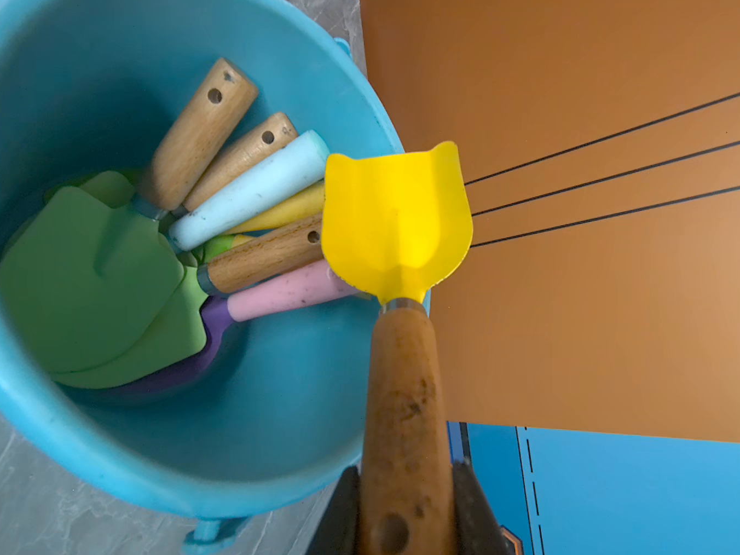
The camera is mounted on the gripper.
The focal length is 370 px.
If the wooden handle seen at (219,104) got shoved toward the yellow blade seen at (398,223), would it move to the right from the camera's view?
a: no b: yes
b: yes
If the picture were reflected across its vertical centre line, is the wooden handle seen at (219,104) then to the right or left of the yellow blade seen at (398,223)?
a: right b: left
a: right
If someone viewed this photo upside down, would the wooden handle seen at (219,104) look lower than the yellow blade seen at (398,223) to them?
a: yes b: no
a: yes
